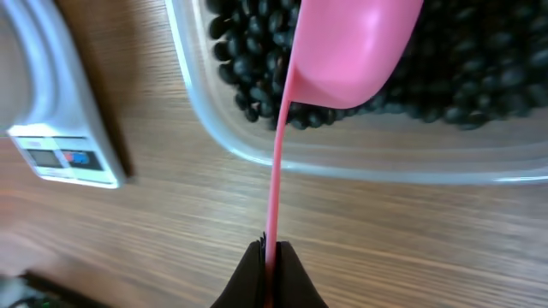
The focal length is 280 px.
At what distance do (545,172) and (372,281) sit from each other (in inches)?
5.29

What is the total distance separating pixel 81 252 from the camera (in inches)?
17.01

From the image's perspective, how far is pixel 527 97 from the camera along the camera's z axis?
0.100 meters

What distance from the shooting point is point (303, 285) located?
64 millimetres

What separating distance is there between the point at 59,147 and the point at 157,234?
141 mm

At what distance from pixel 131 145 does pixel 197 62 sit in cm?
18.9

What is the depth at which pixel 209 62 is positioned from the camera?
0.126 metres

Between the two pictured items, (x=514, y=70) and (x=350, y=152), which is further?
(x=350, y=152)

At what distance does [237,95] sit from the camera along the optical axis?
13.5cm

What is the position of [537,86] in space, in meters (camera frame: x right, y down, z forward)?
(0.095, -0.024, 0.098)

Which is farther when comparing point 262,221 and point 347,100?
point 262,221

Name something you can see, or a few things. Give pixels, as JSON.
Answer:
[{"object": "pink scoop", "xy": [353, 50]}]

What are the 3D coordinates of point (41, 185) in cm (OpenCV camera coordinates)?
(-33.1, 4.6, 39.6)

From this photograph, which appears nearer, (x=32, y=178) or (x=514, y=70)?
(x=514, y=70)

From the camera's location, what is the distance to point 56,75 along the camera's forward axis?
0.240 metres

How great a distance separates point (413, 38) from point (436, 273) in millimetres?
162

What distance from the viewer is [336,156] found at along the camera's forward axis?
19.1 centimetres

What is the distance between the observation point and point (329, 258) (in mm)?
228
